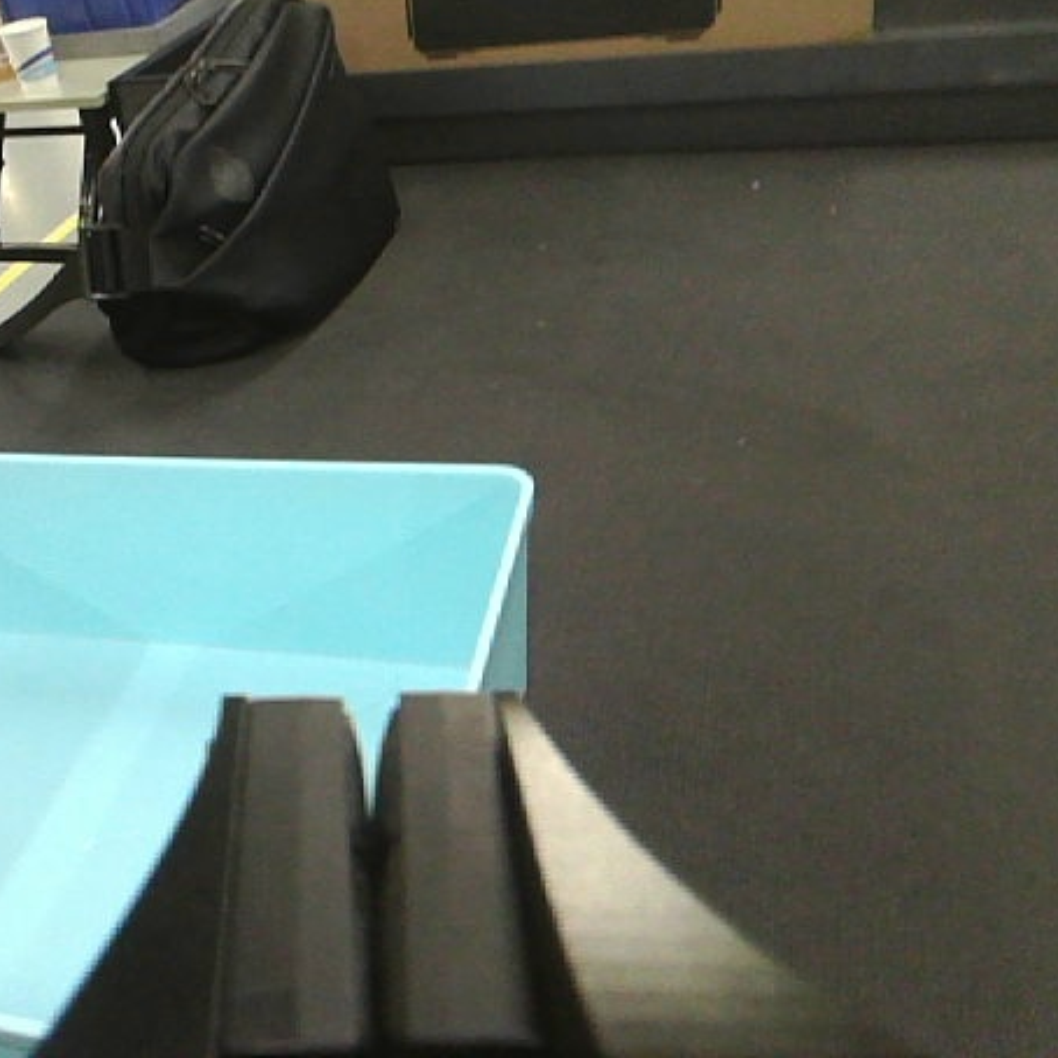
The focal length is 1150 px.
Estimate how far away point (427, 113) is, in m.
0.995
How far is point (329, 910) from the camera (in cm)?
8.0
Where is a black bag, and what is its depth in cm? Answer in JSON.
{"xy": [248, 208], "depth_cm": 74.9}
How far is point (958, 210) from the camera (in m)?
0.786
